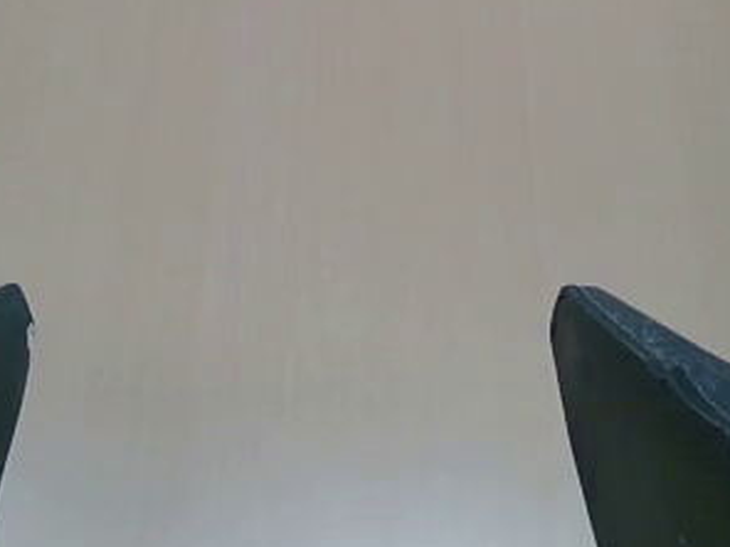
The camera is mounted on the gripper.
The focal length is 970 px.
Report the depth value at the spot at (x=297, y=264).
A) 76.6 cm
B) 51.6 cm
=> B
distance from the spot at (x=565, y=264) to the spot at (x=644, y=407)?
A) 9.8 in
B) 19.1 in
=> B
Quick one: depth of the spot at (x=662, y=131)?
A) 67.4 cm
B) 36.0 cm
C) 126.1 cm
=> A
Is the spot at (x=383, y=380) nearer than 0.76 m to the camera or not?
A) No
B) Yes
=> B
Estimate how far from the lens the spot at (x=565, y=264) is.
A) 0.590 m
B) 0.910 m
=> A
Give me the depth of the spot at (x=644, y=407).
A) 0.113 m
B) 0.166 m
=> A
